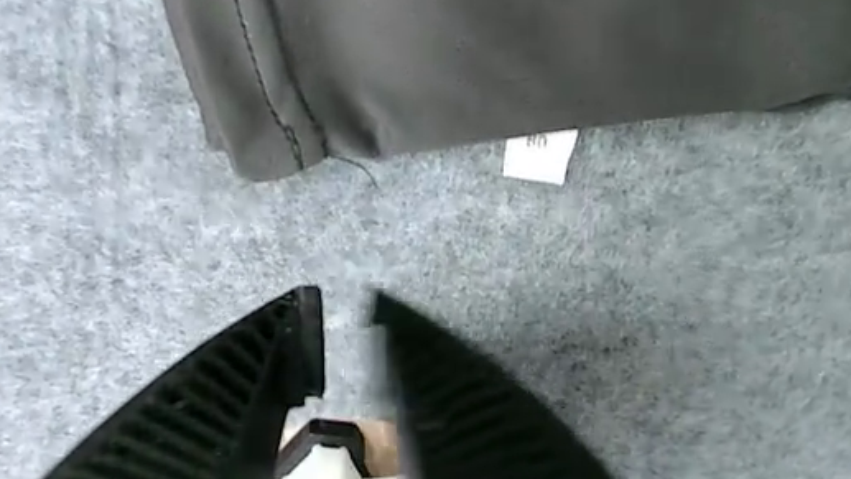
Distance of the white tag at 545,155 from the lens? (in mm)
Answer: 183 mm
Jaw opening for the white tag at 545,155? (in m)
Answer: 0.016 m
